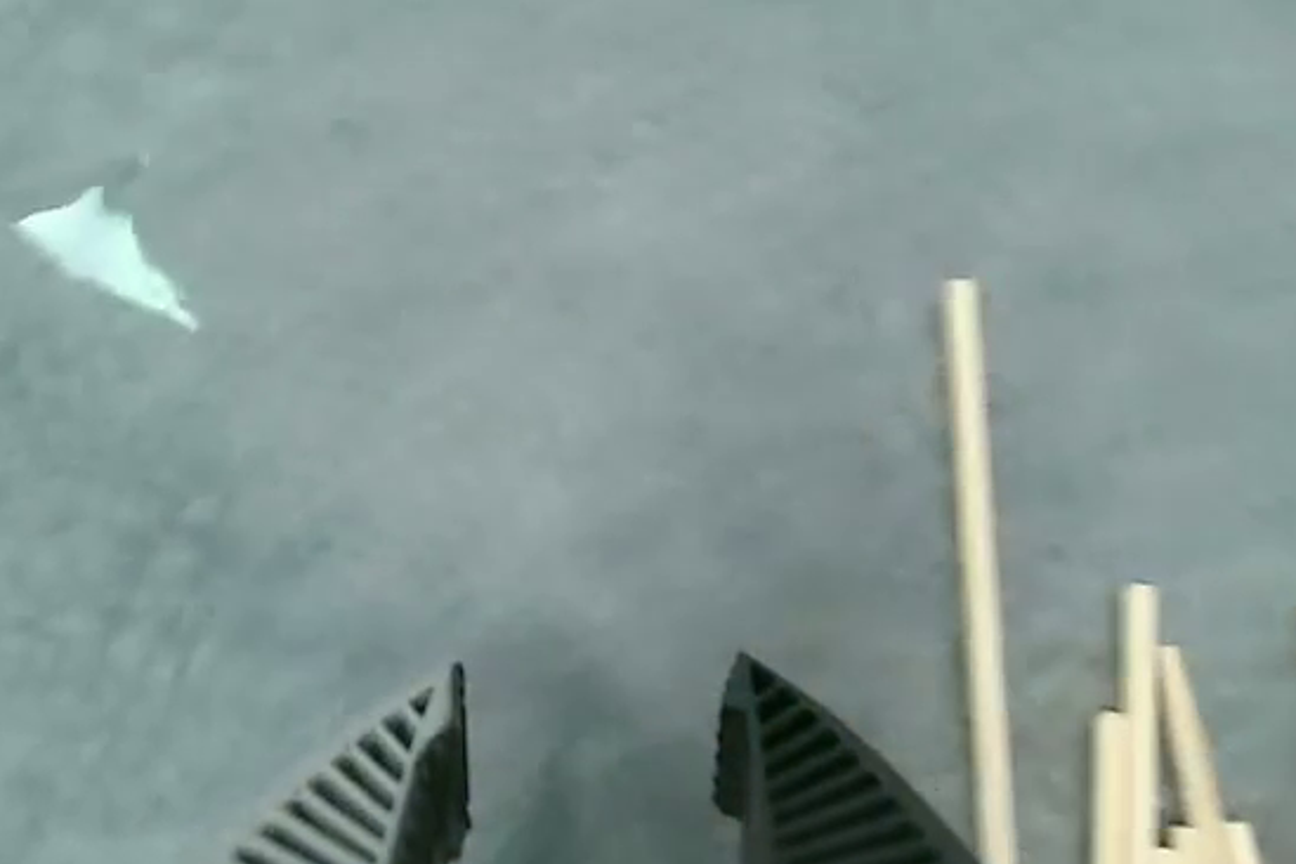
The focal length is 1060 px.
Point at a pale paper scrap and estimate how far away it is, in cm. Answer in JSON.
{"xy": [105, 258], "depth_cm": 19.0}
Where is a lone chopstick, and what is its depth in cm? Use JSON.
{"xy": [978, 551], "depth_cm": 20.4}
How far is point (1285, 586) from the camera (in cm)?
21.8
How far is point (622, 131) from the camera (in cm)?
22.0
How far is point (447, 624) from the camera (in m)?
0.18
